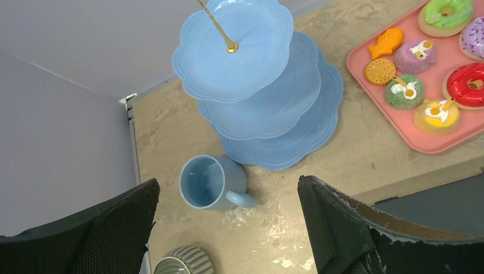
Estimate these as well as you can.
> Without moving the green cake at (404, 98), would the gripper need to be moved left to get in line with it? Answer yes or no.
no
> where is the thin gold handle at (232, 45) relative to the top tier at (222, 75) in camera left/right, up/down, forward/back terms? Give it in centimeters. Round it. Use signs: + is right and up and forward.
[1, 4, 0]
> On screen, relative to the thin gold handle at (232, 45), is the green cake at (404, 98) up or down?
down
